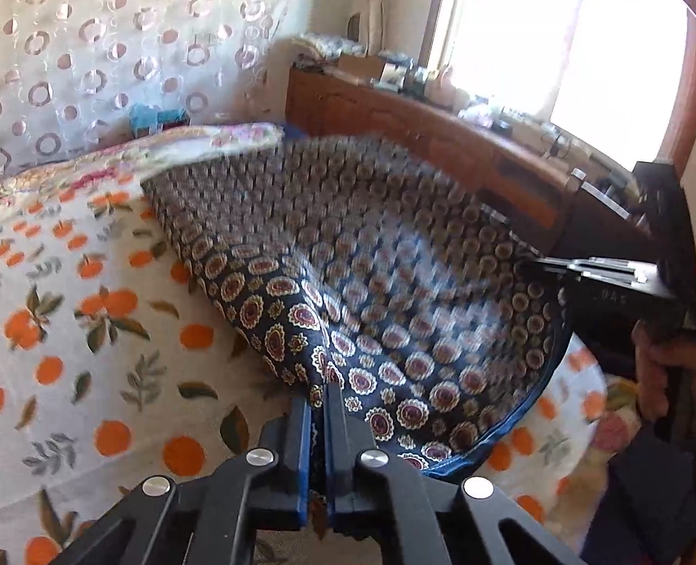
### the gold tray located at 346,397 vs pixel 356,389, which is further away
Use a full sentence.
This photo doesn't show any gold tray.

